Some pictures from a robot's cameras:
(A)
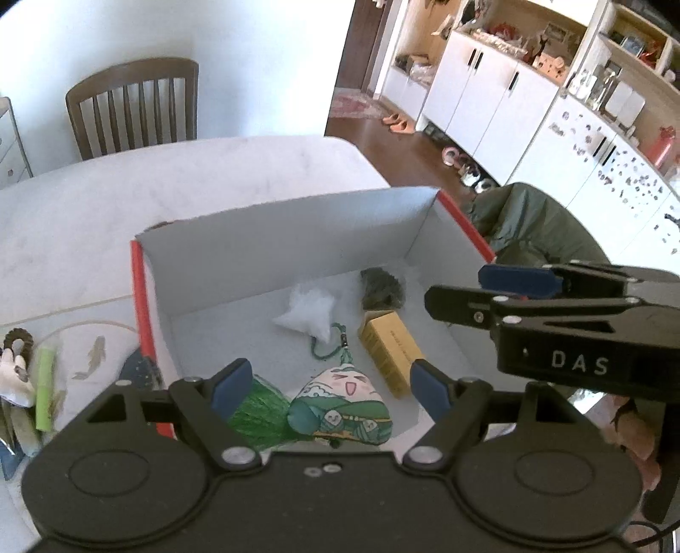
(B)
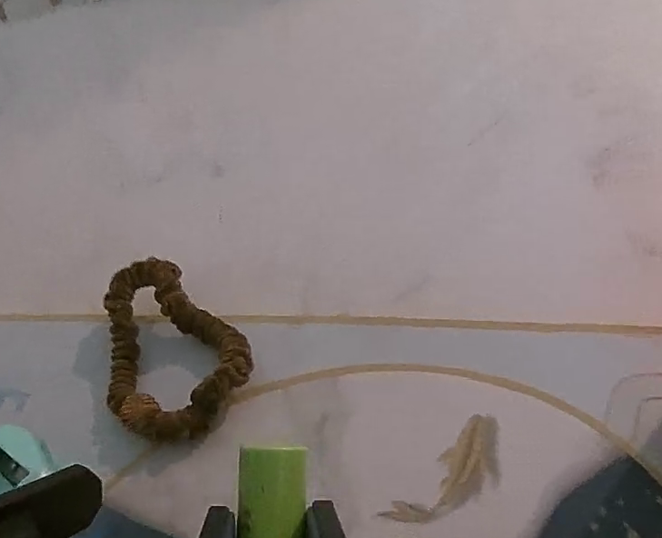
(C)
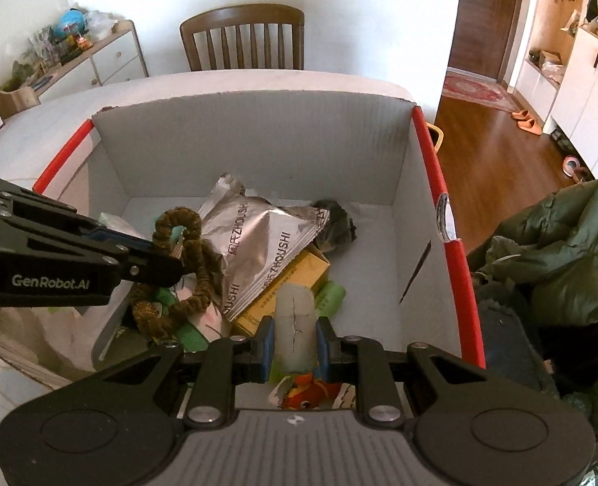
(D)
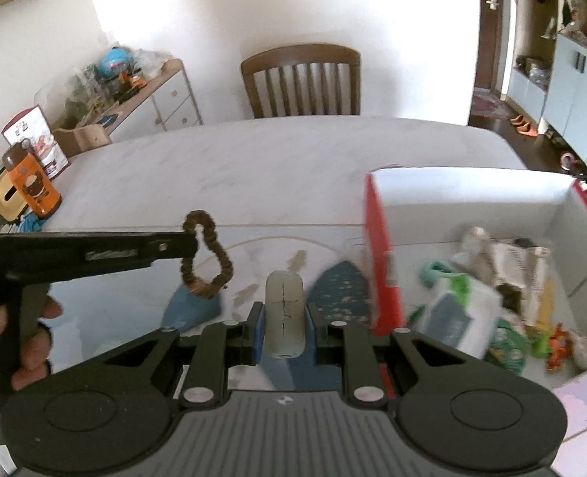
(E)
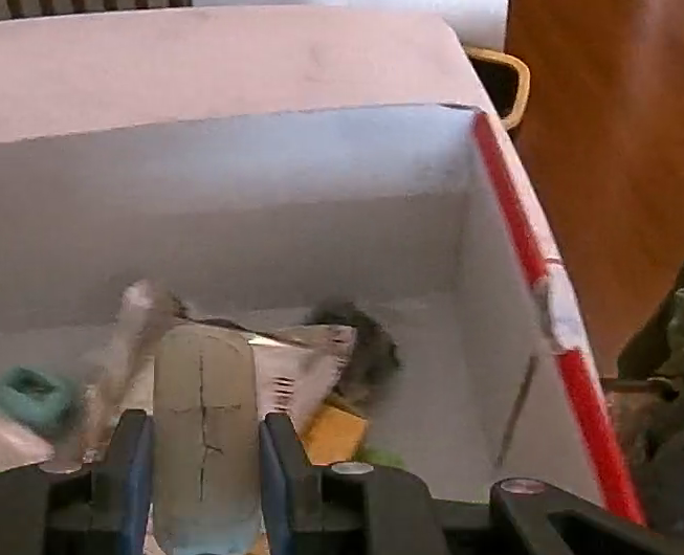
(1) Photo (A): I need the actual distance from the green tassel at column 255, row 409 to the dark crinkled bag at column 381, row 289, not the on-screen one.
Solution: 16.4cm.
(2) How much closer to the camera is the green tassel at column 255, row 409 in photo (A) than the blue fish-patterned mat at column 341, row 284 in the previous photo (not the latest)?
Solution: 7.3cm.
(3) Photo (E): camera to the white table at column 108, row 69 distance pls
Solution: 52.9cm.
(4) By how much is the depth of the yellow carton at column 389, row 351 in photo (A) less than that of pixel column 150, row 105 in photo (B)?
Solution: 12.2cm.
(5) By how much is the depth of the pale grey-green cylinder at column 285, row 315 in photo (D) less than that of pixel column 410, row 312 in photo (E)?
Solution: 24.2cm.
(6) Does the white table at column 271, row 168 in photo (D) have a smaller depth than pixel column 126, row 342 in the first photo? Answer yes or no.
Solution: No.
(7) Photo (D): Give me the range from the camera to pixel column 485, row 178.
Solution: 24.9cm.
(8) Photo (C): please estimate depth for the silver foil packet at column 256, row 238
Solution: 19.9cm.
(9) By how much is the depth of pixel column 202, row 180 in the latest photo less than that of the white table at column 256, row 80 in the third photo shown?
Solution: 13.2cm.
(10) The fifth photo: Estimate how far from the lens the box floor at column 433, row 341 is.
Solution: 36.4cm.
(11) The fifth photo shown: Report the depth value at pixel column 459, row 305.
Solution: 37.0cm.
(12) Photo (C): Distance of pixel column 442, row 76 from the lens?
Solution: 100.6cm.
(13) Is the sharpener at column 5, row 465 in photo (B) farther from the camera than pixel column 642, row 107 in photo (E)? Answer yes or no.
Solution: No.
